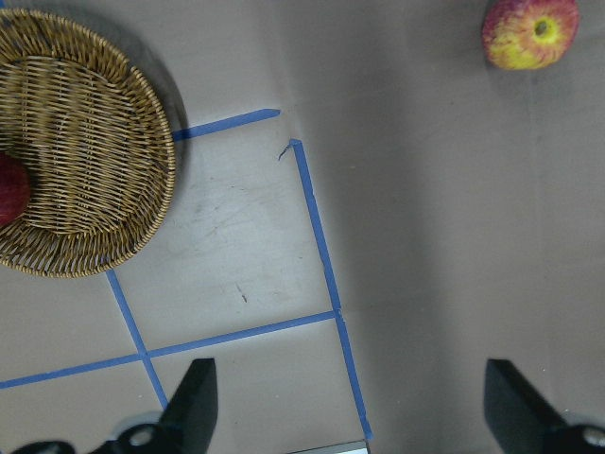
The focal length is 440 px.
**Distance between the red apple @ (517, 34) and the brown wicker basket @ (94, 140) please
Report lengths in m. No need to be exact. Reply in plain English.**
About 0.40 m, straight-line.

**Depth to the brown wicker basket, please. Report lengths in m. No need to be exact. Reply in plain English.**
That's 0.44 m.

